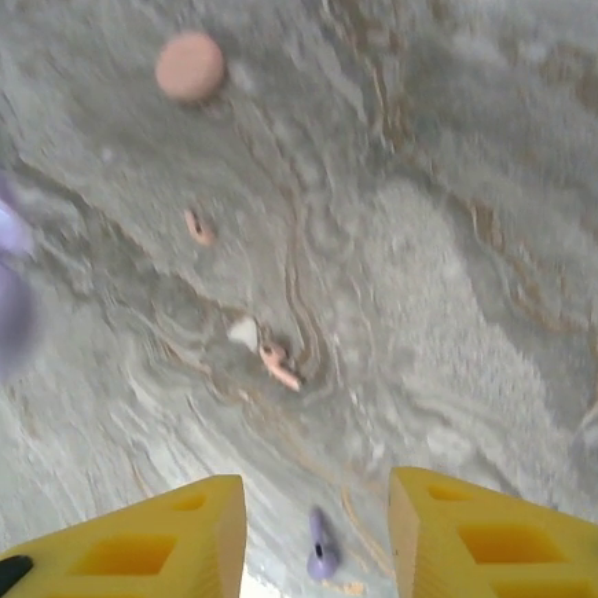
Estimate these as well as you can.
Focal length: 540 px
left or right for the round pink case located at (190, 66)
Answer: Left.
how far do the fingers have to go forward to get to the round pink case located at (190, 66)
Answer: 32.2 centimetres.
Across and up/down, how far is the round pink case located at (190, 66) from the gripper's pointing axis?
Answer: 8.0 centimetres left / 5.6 centimetres up.
